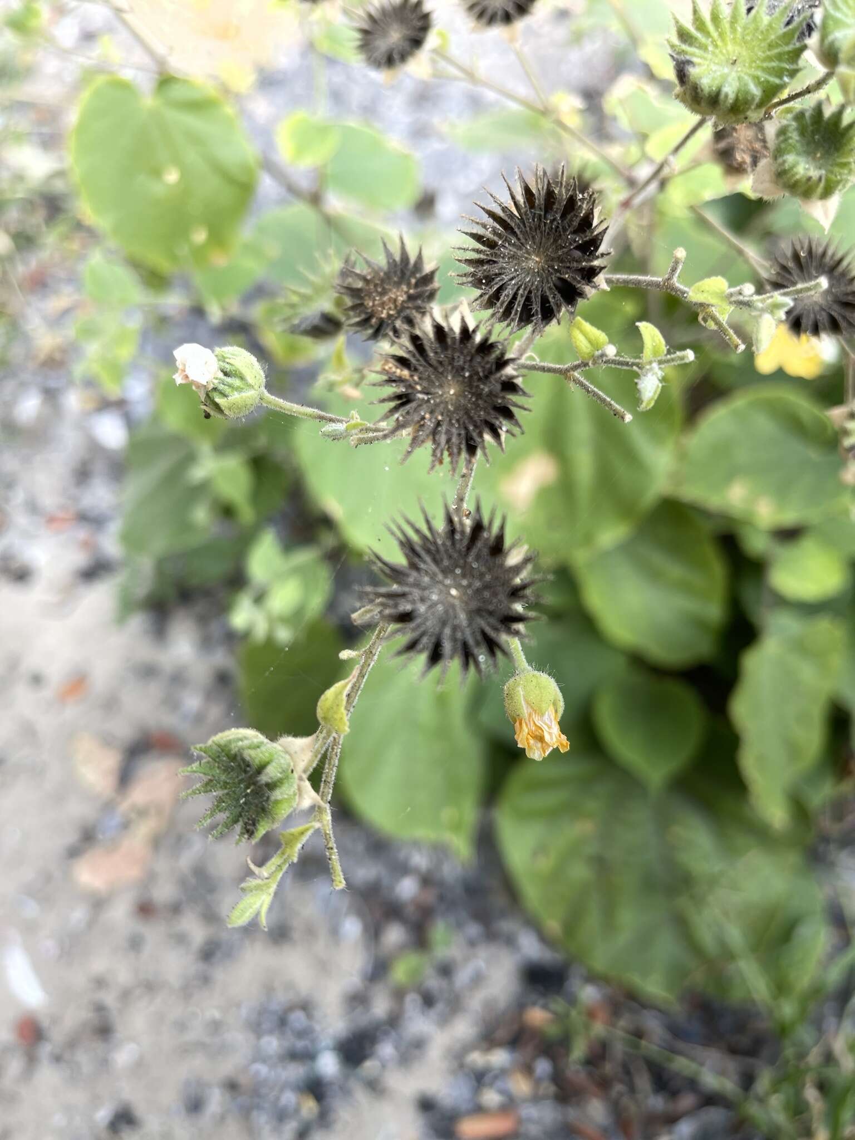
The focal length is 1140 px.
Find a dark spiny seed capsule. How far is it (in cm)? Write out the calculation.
Position in the image: (455, 590)
Opposite edges: (366, 588), (532, 595)
Span in the image = sqrt((532 - 366)^2 + (595 - 588)^2) = 166 px
Physical span ≈ 2.3 cm
Depth = focal length * physical span / span in the image = 1140 * 2.3 / 166 = 15.8 cm
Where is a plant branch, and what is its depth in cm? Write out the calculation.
Position in the image: (583, 383)
Opposite edges: (525, 360), (630, 413)
Span in the image = sqrt((630 - 525)^2 + (413 - 360)^2) = 118 px
Physical span ≈ 1.7 cm
Depth = focal length * physical span / span in the image = 1140 * 1.7 / 118 = 16.4 cm
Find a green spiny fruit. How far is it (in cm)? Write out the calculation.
Position in the image: (244, 782)
Opposite edges: (218, 733), (269, 829)
Span in the image = sqrt((269 - 218)^2 + (829 - 733)^2) = 109 px
Physical span ≈ 1.5 cm
Depth = focal length * physical span / span in the image = 1140 * 1.5 / 109 = 15.7 cm
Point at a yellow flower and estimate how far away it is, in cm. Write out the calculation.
Position in the image: (791, 354)
Opposite edges: (757, 353), (824, 358)
Span in the image = sqrt((824 - 757)^2 + (358 - 353)^2) = 67 px
Physical span ≈ 1.3 cm
Depth = focal length * physical span / span in the image = 1140 * 1.3 / 67 = 22.1 cm
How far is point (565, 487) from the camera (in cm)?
31.9
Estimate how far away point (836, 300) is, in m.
0.179
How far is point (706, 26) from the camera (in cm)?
15.4
